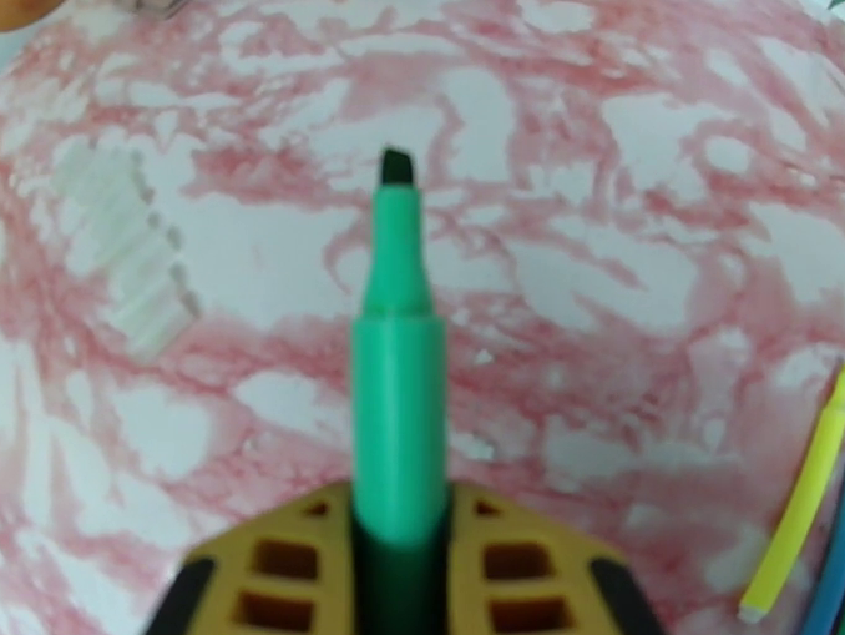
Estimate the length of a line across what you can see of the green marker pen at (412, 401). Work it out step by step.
Real size ~ 1.4 cm
Opposite edges: (353, 402), (445, 401)
Apparent size = sqrt((445 - 353)**2 + (402 - 401)**2) = 92 px
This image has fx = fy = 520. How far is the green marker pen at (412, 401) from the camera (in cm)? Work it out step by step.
Distance from the camera = focal length * real size / apparent size = 520 * 1.4 / 92 = 7.9 cm
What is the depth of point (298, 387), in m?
0.21
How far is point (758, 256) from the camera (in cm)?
20.5
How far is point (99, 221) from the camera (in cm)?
26.1
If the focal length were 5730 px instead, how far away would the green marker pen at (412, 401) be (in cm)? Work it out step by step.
Distance from the camera = focal length * real size / apparent size = 5730 * 1.4 / 92 = 87.2 cm
